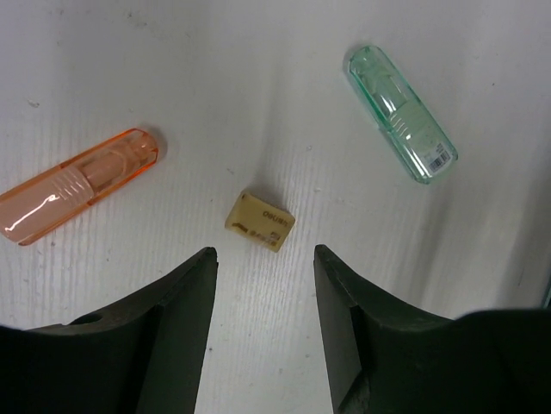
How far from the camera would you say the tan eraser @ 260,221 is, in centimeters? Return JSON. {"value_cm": 18.3}
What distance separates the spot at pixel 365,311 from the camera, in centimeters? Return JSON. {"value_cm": 7.6}
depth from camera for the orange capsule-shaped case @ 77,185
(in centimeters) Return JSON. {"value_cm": 16.2}
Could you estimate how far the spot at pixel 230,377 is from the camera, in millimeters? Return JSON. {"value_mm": 215}
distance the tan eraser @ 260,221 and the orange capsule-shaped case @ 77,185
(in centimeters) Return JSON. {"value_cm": 9.1}
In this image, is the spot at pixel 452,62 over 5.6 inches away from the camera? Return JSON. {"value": true}
